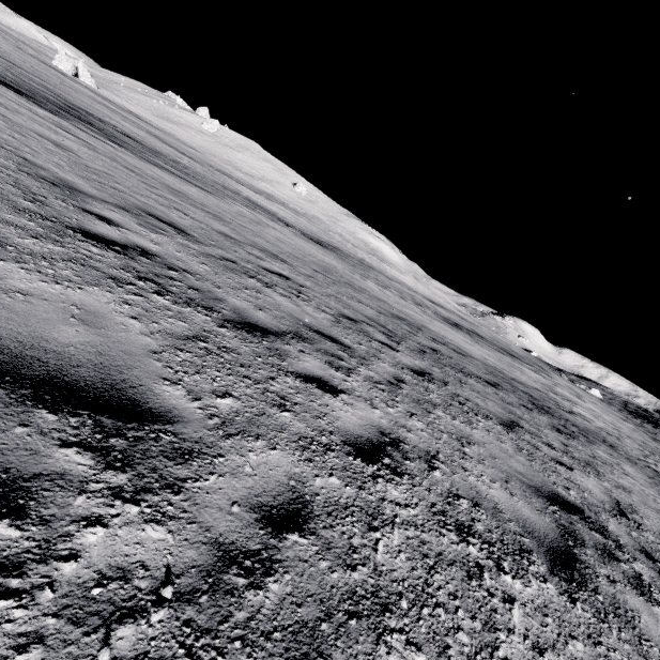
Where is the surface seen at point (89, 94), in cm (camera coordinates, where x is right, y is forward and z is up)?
(-2862, 4059, 2803)

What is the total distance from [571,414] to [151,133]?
4822 centimetres

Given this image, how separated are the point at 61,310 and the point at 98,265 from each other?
121 centimetres

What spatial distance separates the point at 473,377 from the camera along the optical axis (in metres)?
10.4

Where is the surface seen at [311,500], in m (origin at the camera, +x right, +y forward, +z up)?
(-0.12, 2.28, -1.13)

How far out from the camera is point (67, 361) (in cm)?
222

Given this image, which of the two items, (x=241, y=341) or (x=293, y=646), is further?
(x=241, y=341)

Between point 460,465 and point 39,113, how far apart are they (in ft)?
49.4

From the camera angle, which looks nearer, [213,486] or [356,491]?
[213,486]

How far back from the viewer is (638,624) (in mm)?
3080

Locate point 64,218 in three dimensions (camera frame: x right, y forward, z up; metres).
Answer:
(-3.32, 4.29, 1.40)

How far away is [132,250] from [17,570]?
413 centimetres

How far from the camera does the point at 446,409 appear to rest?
5862mm

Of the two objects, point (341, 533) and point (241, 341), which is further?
point (241, 341)

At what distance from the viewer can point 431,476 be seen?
346 centimetres

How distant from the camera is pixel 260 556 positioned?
174cm

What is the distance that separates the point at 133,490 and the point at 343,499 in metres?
1.38

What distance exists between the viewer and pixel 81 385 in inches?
82.7

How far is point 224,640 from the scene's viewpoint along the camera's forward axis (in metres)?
1.36

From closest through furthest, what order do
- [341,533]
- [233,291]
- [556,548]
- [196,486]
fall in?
[196,486]
[341,533]
[556,548]
[233,291]

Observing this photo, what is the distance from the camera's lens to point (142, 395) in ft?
7.56

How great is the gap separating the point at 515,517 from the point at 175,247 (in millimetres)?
6057

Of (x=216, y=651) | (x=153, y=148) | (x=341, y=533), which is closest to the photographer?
(x=216, y=651)
